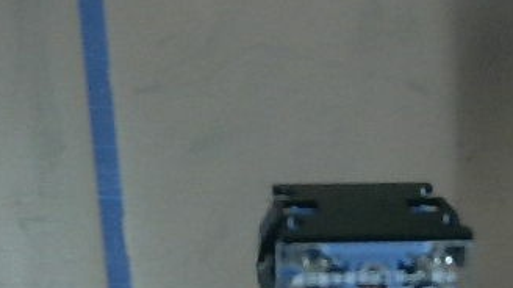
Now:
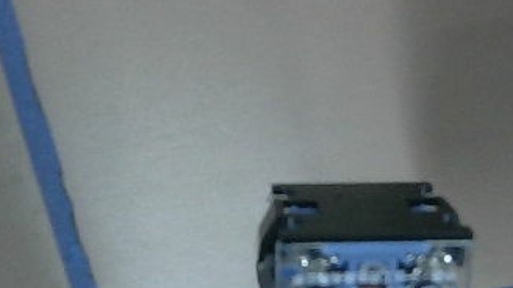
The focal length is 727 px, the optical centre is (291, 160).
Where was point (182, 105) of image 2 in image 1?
out of view
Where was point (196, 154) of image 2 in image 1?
out of view
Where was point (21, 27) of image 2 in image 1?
out of view
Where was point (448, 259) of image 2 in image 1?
moved
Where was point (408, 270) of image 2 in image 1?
moved
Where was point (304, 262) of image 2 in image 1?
moved
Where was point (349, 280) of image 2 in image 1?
moved
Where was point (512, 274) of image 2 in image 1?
out of view
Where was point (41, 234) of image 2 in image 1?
out of view
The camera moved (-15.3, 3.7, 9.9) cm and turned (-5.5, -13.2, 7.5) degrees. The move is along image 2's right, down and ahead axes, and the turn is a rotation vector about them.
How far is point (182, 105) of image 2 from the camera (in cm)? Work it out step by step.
Match in image 1: out of view, so can't triangulate
Estimated depth ≈ 23.5 cm
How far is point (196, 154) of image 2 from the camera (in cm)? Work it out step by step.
Match in image 1: out of view, so can't triangulate
Estimated depth ≈ 23.9 cm
